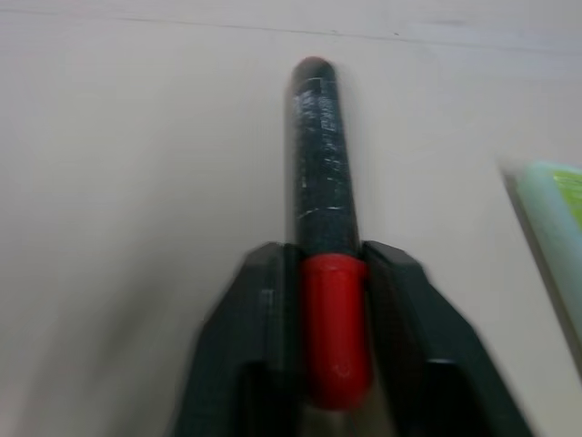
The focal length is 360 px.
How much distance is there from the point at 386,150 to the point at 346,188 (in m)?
0.045

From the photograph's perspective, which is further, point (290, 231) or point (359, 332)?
point (290, 231)

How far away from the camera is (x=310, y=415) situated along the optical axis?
81 millimetres

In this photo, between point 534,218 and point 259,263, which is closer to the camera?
point 259,263

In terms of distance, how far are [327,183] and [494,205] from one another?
7.1 cm

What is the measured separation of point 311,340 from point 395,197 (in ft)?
0.226

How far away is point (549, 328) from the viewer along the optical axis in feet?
0.339

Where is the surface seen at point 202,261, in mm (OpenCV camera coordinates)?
(-24, 13, 104)

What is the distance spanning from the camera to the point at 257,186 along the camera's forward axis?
0.125 meters

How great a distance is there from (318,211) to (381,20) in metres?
0.181

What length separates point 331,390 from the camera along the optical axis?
72mm

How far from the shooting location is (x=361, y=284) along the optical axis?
8.6 cm

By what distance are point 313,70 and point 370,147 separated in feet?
0.120

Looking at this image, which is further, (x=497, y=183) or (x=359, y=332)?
(x=497, y=183)

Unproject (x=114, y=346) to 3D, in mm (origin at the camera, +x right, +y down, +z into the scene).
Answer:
(-42, 32, 88)

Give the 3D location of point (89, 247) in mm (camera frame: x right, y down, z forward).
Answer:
(-57, 9, 103)

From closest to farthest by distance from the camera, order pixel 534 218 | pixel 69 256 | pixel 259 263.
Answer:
pixel 259 263 < pixel 69 256 < pixel 534 218

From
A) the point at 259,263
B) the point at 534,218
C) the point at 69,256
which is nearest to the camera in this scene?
the point at 259,263

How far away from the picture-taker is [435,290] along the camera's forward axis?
0.230ft

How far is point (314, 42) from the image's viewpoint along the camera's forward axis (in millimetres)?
192

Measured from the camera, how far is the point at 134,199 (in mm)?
115

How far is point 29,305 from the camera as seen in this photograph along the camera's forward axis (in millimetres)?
91

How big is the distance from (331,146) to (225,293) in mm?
62
